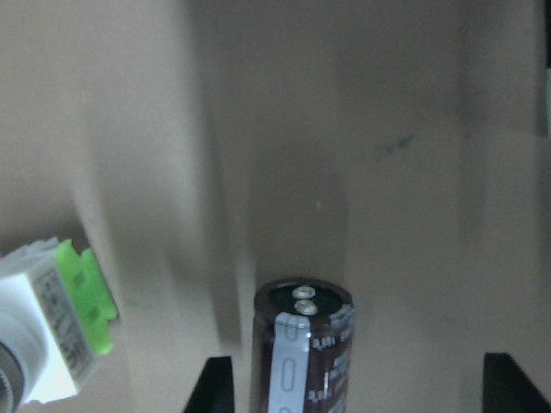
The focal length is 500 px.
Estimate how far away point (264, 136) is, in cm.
14.9
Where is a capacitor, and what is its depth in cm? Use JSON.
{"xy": [304, 316], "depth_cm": 13.6}
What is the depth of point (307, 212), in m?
0.15
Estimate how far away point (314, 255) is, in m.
0.16
